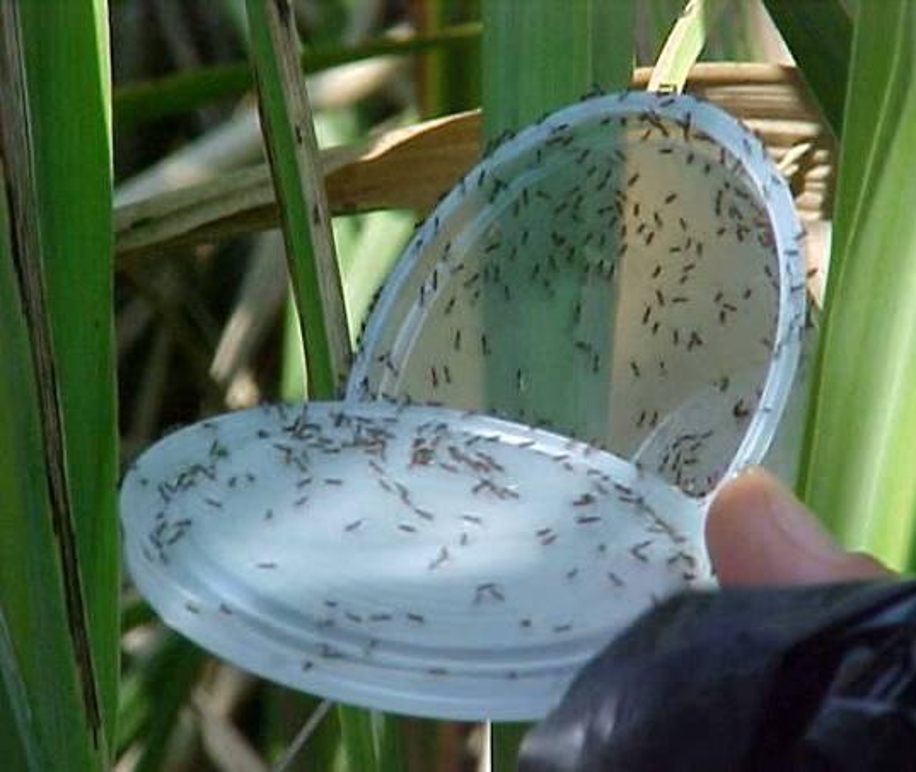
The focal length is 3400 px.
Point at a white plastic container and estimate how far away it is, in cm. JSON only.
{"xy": [480, 503], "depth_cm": 62.1}
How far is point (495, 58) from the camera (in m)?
0.698
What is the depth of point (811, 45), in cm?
72.0
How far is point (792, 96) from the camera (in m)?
0.753
